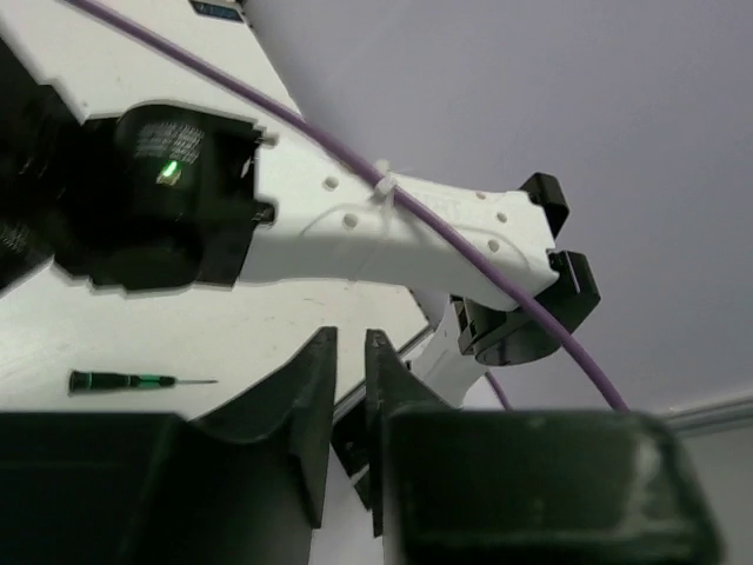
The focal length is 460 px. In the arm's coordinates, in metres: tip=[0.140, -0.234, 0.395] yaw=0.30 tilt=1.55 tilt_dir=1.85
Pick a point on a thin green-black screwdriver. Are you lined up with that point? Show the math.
Thin green-black screwdriver: pixel (82, 381)
Going straight down, the gripper lands at: (31, 514)
Offset right in the image ≈ -0.006 m (as if seen from straight overhead; perspective puts the point's pixel right of the landing spot)
Offset up in the image ≈ 0.109 m
Image right, in the arm's axes = (cos(yaw), sin(yaw)) = (cos(0.30), sin(0.30)) = (0.955, 0.296)
Image up, in the arm's axes = (-sin(yaw), cos(yaw)) = (-0.296, 0.955)
Move = offset right × image right + offset up × image up = -0.006 × (0.955, 0.296) + 0.109 × (-0.296, 0.955) = (-0.038, 0.102) m
Goal = tip + move = (0.140, -0.234) + (-0.038, 0.102) = (0.102, -0.132) m
Length of the move = √((-0.038)² + 0.102²) = 0.109 m
Lined up (within 0.02 m)? 0.109 ≥ 0.02, so no
